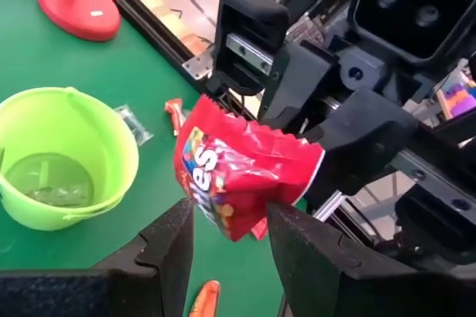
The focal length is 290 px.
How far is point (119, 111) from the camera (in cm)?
49.4
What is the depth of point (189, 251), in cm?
9.4
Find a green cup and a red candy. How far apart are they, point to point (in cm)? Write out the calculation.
Green cup: at (59, 145), depth ~ 38.7 cm
Red candy: at (245, 165), depth ~ 10.7 cm
Difference in the image plane ~ 21.6 cm
Depth difference = 38.7 - 10.7 = 28.0 cm
Straight-line distance = sqrt(difference in the image plane**2 + depth difference**2) = sqrt(21.6**2 + 28.0**2) = 35.4 cm
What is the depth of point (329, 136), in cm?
12.7
